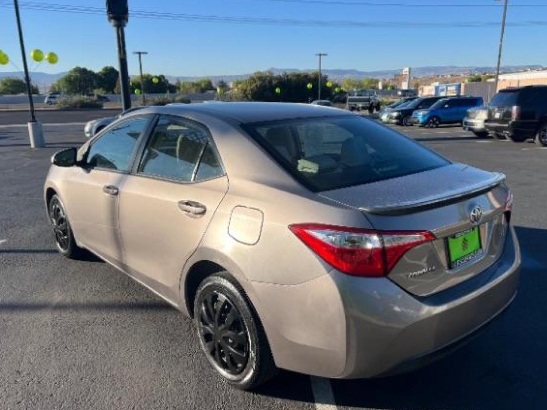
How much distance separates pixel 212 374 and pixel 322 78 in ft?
213

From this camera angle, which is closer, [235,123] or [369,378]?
[369,378]

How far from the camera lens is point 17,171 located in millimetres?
11006

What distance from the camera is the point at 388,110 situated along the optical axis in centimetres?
2553

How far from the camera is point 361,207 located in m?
2.15

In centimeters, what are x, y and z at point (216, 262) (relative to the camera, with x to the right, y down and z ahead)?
(-31, 31, 253)

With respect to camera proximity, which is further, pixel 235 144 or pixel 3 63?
pixel 3 63

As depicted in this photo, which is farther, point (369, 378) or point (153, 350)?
point (153, 350)

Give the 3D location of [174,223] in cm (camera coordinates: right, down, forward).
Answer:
(-61, 11, 290)

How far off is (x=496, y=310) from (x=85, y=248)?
11.3ft

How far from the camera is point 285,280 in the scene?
7.24 ft

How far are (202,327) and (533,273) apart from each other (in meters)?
3.09

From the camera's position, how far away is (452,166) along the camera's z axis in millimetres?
2979

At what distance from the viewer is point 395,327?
2096 millimetres

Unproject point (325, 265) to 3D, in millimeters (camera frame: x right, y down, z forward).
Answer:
(233, 274, 2100)

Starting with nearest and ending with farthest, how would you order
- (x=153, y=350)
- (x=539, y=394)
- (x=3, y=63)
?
(x=539, y=394) → (x=153, y=350) → (x=3, y=63)

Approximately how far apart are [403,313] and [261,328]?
2.43 feet

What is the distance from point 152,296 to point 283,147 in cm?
193

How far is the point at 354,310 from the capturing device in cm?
206

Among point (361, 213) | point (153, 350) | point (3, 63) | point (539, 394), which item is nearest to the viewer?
point (361, 213)

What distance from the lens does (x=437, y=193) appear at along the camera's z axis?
2.34 m

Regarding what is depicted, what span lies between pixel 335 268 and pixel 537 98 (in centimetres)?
1435

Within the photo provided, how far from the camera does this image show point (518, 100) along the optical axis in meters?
13.9
